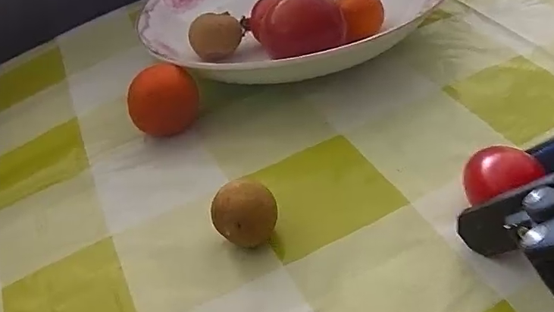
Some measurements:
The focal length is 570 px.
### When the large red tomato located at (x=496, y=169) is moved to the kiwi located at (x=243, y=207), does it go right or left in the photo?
Left.

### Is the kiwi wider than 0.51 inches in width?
Yes.

